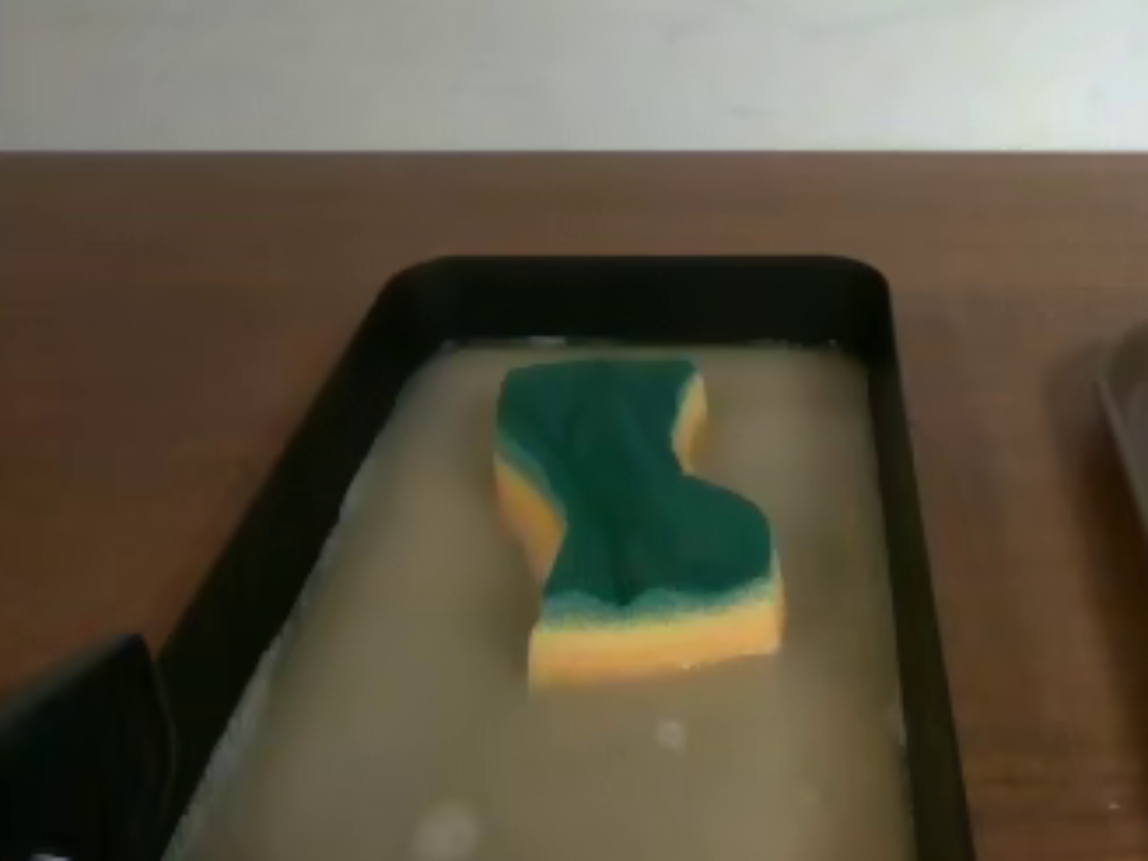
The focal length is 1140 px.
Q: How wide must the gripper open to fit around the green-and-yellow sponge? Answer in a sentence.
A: I'd say 6.9 centimetres.
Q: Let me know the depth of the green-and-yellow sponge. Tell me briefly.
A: Somewhere near 31.2 centimetres.
